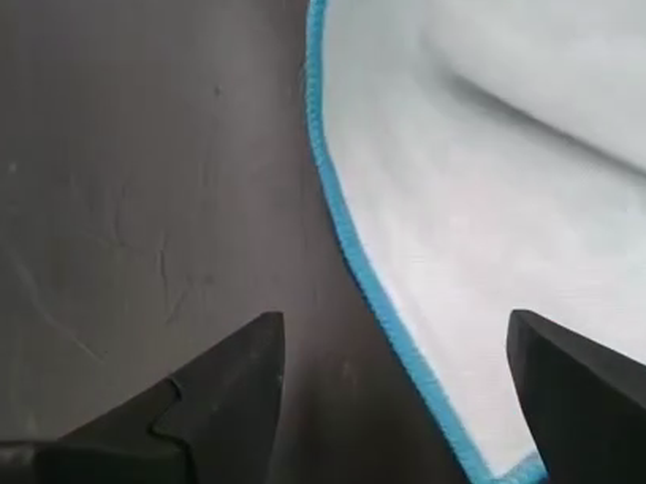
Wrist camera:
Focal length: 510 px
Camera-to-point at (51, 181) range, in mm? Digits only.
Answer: 169
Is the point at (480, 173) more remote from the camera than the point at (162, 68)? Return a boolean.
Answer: False
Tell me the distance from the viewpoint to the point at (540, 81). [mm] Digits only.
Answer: 158
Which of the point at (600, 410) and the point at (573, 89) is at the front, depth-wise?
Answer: point at (600, 410)
